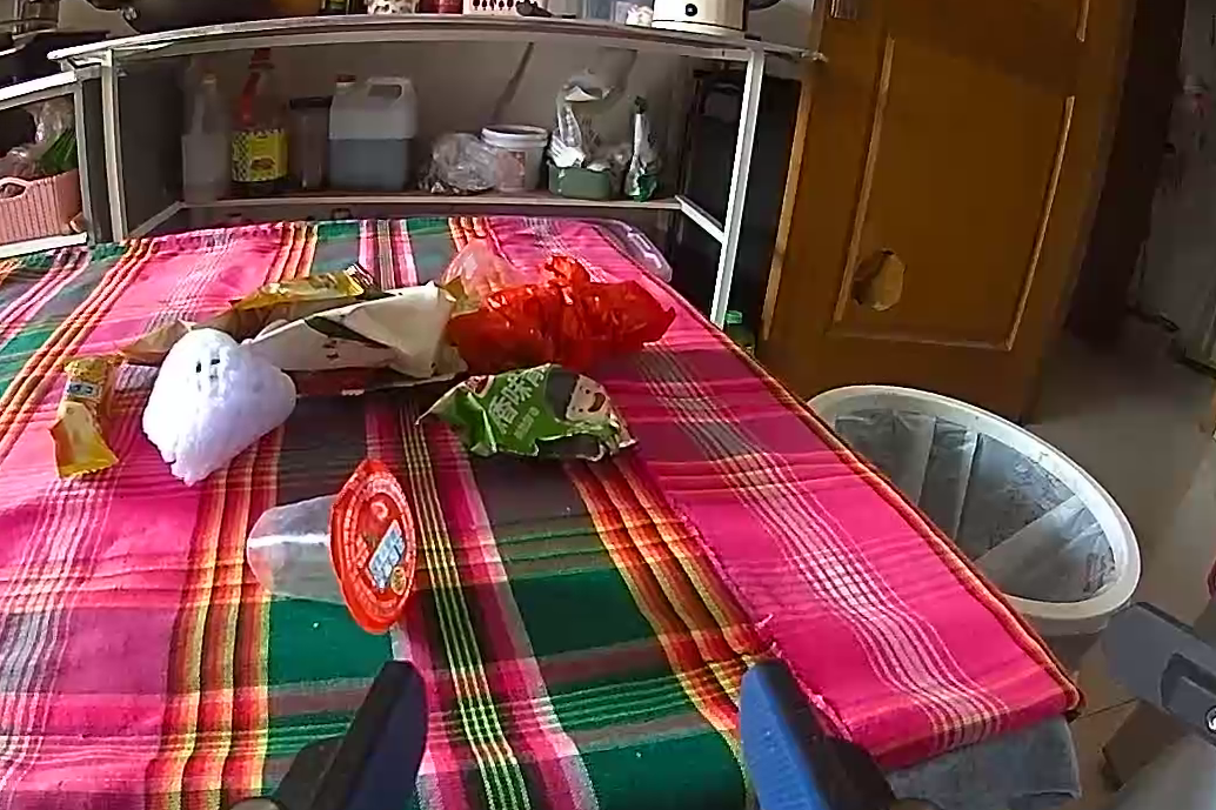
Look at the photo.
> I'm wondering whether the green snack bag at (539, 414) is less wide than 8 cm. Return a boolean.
true
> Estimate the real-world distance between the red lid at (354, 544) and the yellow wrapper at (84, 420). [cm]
Somewhere around 15.1 cm.
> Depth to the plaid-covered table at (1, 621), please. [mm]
Maybe 179 mm.
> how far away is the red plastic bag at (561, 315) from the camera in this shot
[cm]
About 31.3 cm.
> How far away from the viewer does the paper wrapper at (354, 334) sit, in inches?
That's 10.9 in.
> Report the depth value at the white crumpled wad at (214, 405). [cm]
23.7 cm from the camera.
